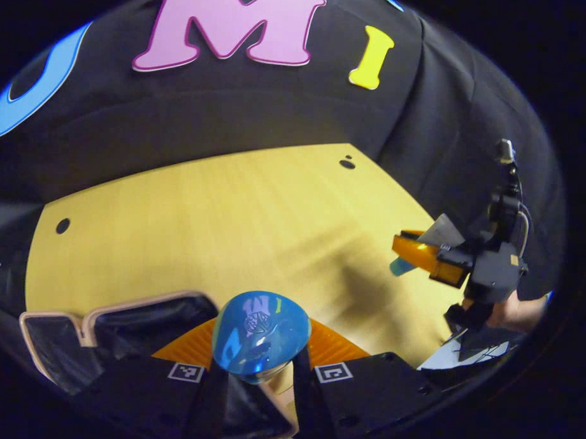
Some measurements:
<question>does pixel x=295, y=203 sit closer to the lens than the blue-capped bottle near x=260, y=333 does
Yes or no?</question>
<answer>No</answer>
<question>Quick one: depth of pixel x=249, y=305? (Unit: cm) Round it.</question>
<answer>Roughly 9 centimeters from the viewpoint.</answer>
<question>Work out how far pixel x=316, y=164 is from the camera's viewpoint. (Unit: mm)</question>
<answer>Pixel x=316, y=164 sits about 567 millimeters away.</answer>
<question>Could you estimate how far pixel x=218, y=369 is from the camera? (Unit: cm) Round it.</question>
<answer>I'd say 6 centimeters.</answer>
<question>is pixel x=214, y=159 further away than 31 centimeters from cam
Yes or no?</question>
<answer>Yes</answer>
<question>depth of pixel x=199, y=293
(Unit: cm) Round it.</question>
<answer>It's 26 centimeters away.</answer>
